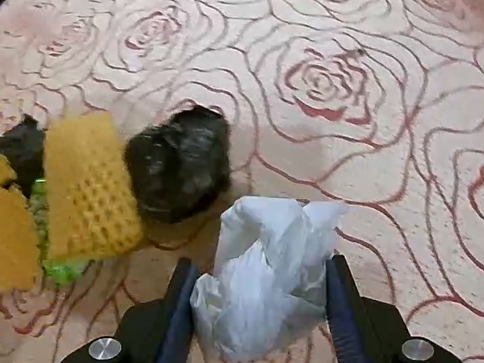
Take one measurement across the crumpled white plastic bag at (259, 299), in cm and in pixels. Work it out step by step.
Real size ≈ 4.4 cm
Endpoints: (247, 361), (281, 197)
Size in the image = √((281 - 247)² + (361 - 197)²) = 167 px
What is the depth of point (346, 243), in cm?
19.5
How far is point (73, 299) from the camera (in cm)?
19.2
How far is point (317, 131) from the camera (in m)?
0.244
